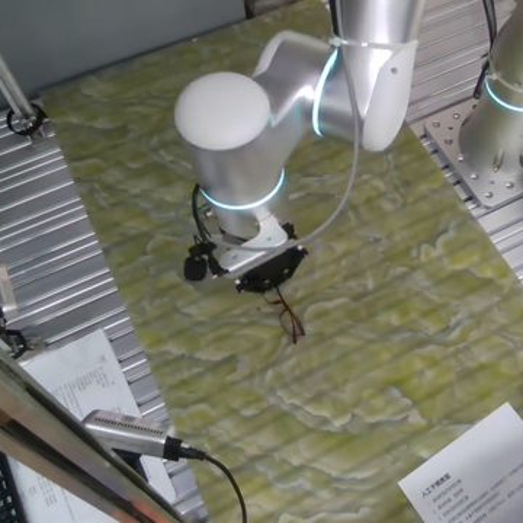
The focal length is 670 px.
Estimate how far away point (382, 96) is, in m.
0.707
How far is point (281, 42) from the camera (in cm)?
73.6
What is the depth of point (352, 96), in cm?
71.3
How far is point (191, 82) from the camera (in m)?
0.642
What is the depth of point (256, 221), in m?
0.792
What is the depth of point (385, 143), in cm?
74.4
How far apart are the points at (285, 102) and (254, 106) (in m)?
0.057
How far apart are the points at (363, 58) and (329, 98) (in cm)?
5.6
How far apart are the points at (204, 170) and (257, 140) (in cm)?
7.3
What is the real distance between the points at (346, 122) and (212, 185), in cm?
16.0
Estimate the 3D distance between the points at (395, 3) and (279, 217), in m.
0.286
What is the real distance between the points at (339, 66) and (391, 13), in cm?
7.8
